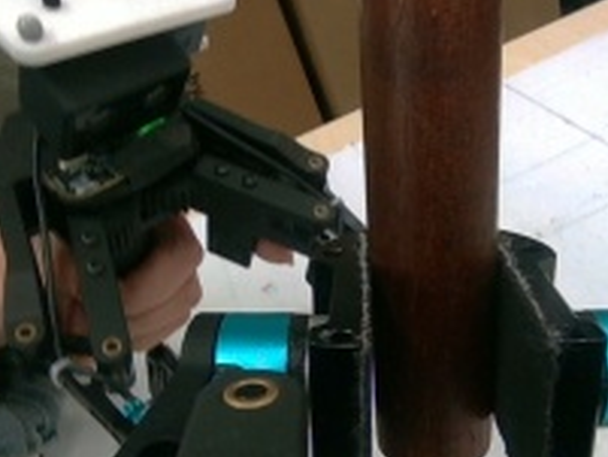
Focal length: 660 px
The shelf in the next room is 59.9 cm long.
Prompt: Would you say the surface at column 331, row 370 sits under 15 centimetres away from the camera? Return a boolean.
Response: true

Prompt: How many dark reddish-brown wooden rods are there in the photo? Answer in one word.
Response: One

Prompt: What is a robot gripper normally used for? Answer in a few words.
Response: Grasping and holding objects

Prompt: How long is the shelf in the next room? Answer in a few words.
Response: 59.9 cm

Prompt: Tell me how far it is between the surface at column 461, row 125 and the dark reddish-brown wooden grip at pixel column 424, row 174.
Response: Measured point to point, the surface at column 461, row 125 and the dark reddish-brown wooden grip at pixel column 424, row 174 are 0.7 centimetres apart.

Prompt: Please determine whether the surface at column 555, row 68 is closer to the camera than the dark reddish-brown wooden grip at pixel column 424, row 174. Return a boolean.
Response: false

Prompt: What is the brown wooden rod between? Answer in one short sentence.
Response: The brown wooden rod is between the two black jaws of the gripper.

